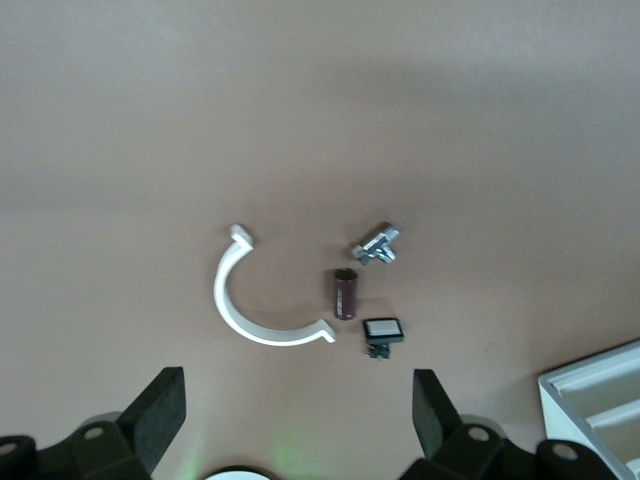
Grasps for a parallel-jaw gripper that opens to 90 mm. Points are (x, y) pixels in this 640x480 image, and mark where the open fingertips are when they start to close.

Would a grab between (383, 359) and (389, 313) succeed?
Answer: Yes

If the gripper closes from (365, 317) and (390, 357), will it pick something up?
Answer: Yes

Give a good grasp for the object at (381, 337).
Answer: [[359, 345], [407, 328]]

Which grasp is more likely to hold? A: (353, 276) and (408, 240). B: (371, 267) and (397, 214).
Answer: B

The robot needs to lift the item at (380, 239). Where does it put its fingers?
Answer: [[361, 228], [393, 266]]

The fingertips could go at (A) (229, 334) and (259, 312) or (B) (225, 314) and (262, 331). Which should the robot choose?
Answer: A

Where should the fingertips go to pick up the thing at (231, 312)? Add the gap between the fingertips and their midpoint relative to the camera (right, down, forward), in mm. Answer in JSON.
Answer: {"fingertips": [[228, 327], [248, 310]], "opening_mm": 37, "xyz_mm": [-109, 97, 502]}

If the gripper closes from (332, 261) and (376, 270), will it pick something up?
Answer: No

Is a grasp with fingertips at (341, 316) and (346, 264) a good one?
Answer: Yes

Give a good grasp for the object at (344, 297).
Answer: [[326, 292], [362, 290]]

